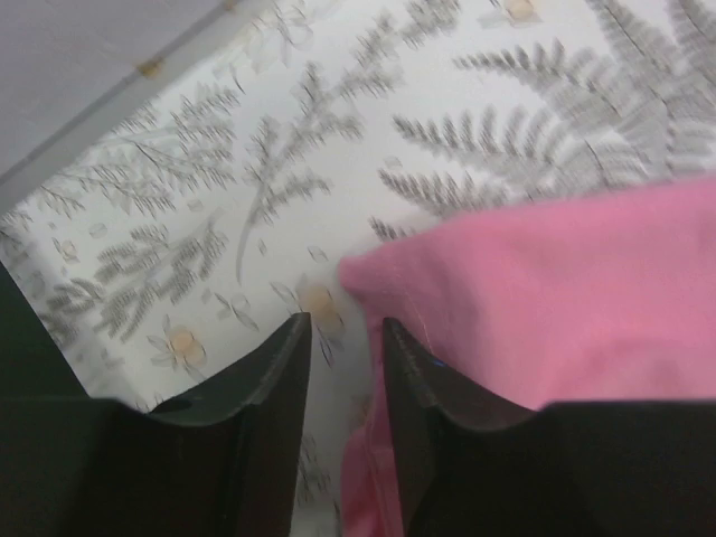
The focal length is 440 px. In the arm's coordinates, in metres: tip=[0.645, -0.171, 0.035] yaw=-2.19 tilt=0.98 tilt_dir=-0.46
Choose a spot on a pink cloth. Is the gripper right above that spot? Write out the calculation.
Pink cloth: at (575, 299)
Going straight down, the gripper lands at: (350, 324)
Gap right in the picture ~ 0.075 m
Gap up in the picture ~ 0.009 m
Picture right, in the arm's axes = (cos(yaw), sin(yaw)) = (cos(-2.19), sin(-2.19)) = (-0.580, -0.814)
Picture up, in the arm's axes = (-sin(yaw), cos(yaw)) = (0.814, -0.580)
Move = gap right * picture right + gap up * picture up = 0.075 * (-0.580, -0.814) + 0.009 * (0.814, -0.580) = (-0.036, -0.066) m
Target = tip + move = (0.645, -0.171) + (-0.036, -0.066) = (0.609, -0.237) m
Length of the move = sqrt((-0.036)**2 + (-0.066)**2) = 0.075 m
Lined up (within 0.02 m)? 0.075 >= 0.02, so no
